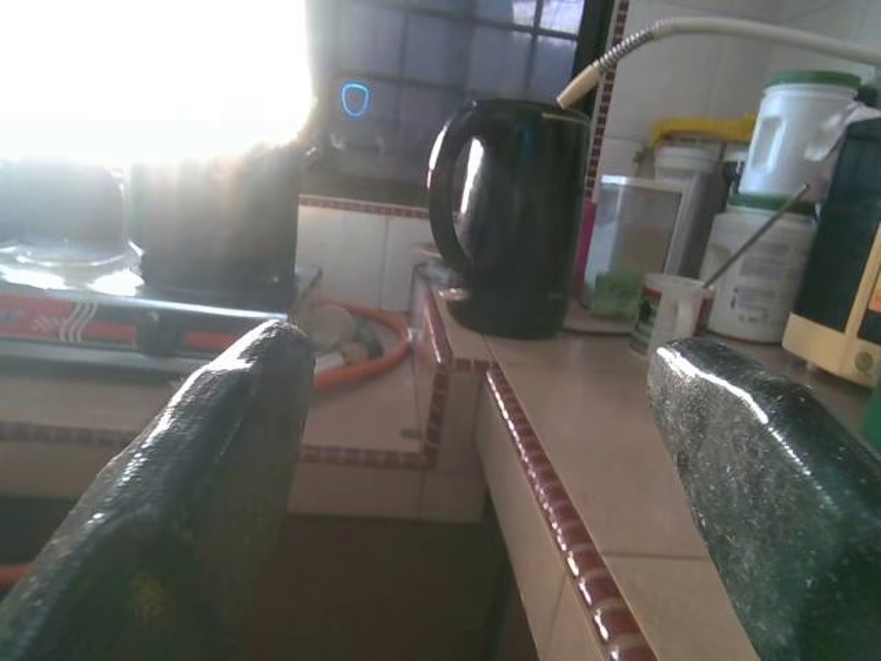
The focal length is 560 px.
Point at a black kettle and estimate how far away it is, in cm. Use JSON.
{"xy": [512, 205], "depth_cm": 59.9}
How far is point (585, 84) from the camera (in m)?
0.52
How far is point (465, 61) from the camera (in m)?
1.08
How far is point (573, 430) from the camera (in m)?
0.41
